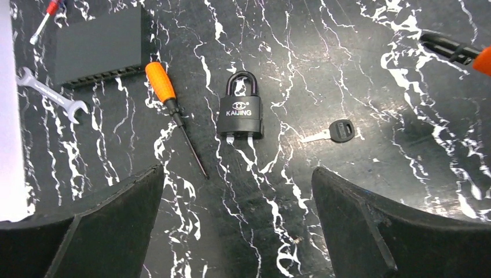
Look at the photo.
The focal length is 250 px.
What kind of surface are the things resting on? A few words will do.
Black marble-patterned surface with white veins
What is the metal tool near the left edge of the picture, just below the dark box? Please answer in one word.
Wrench
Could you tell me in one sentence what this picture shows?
A gripper's dark fingers reach in from the bottom over a black marble-patterned surface where a padlock, a key, a screwdriver, a wrench and a dark box are laid out, with other tools partly in view at the edges.
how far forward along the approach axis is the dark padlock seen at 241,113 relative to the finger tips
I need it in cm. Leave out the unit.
14.1
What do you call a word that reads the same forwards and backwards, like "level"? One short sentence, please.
It is called a palindrome.
